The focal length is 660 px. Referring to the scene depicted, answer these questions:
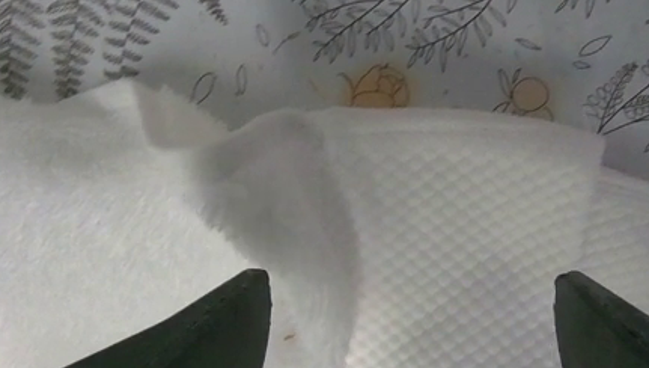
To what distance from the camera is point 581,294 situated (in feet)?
0.398

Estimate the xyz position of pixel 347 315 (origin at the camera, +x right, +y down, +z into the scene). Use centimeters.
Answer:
(0.7, 3.9, 19.2)

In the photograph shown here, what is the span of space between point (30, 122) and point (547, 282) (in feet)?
0.505

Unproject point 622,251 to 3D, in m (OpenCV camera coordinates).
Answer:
(0.085, 0.019, 0.175)

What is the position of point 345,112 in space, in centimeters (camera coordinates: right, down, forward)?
(0.6, -2.0, 18.1)

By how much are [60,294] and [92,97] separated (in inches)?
2.44

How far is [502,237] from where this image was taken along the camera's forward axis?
7.00 inches

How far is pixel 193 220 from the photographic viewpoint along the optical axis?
18.9 centimetres

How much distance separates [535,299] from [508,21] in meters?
0.079

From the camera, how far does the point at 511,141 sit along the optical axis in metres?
0.172

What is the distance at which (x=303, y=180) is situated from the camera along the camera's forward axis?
18.4 cm

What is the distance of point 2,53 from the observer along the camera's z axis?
229mm

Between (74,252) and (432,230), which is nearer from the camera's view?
(432,230)

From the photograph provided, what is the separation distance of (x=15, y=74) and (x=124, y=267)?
7.8 cm

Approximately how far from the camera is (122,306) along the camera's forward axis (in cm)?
21.0

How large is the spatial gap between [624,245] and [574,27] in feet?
0.205

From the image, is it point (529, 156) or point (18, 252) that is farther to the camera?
point (18, 252)

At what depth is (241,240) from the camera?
18.9cm

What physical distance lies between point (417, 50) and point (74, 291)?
0.128 metres

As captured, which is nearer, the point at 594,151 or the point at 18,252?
the point at 594,151

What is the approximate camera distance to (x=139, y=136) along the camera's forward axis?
0.190 metres
